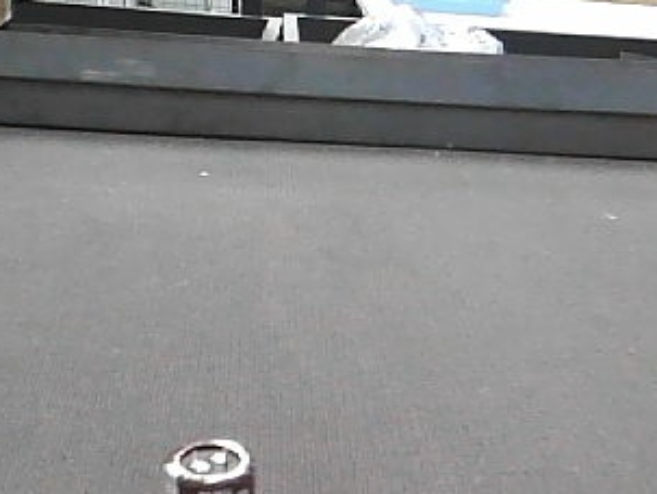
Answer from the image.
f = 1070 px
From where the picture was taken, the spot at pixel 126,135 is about 0.923 metres away.
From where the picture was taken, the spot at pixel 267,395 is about 0.501 metres away.
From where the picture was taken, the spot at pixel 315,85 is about 0.924 metres away.
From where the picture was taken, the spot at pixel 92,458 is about 0.439 metres away.
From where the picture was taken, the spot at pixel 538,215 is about 0.783 metres away.
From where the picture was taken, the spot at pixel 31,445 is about 0.448 metres away.
